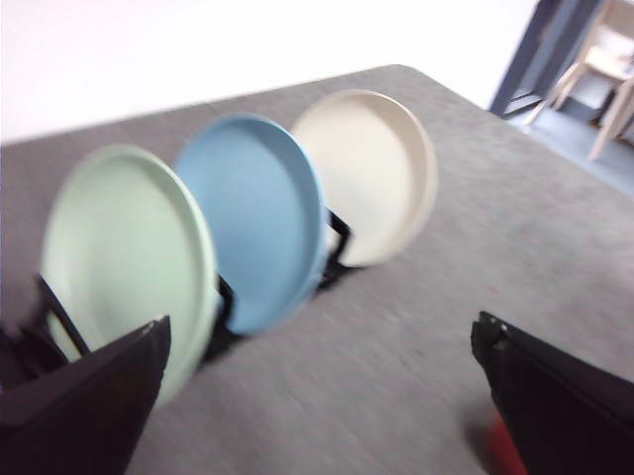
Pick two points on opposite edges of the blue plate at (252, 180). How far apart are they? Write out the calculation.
Physical size ≈ 20.1 cm
Opposite edges: (228, 116), (292, 310)
Apparent size = √((292 - 228)² + (310 - 116)²) = 204 px
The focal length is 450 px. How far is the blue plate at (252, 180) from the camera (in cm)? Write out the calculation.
Depth = focal length × physical size / apparent size = 450 × 20.1 / 204 = 44.3 cm
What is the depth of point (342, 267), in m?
0.525
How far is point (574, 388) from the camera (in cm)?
9.0
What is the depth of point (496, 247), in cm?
64.9
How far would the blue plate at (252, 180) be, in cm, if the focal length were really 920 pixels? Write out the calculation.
Depth = focal length × physical size / apparent size = 920 × 20.1 / 204 = 90.6 cm
